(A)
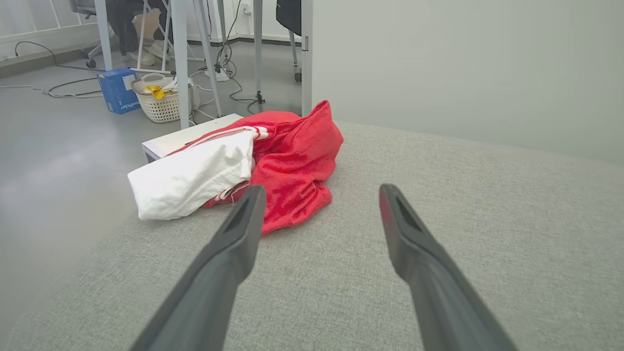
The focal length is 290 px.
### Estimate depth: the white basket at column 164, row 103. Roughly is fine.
1.18 metres

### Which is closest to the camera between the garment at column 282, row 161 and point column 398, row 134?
the garment at column 282, row 161

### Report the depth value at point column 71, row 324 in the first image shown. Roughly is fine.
0.20 metres

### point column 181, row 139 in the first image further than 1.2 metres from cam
no

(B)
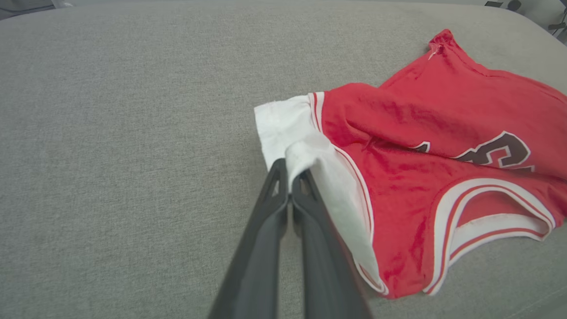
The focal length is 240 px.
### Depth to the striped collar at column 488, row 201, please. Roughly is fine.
0.22 metres

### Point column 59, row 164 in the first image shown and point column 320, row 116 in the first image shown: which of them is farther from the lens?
point column 59, row 164 in the first image shown

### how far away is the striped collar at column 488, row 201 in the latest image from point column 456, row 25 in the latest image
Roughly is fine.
0.33 metres

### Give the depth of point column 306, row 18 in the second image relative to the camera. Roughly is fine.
0.33 metres

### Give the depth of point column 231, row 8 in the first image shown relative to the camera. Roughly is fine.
2.47 metres

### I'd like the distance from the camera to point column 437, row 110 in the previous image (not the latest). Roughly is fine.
0.63 metres

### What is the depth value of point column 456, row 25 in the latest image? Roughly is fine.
0.39 metres

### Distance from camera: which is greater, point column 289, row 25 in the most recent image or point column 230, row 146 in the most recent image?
point column 289, row 25 in the most recent image

